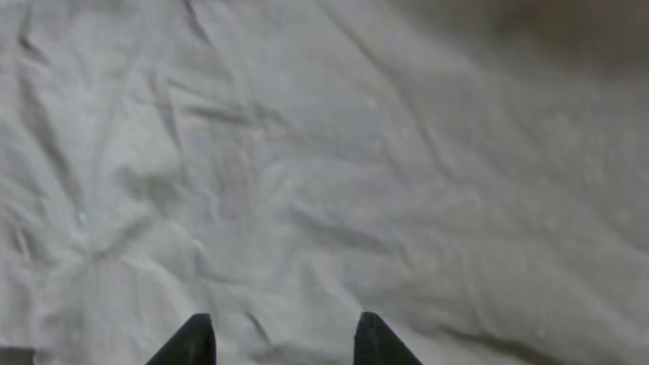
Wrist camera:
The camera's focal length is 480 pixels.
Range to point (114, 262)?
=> 28.7cm
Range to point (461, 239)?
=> 23.0cm
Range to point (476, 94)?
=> 22.5cm
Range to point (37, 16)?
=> 29.8cm
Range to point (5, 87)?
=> 30.9cm
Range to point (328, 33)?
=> 24.3cm
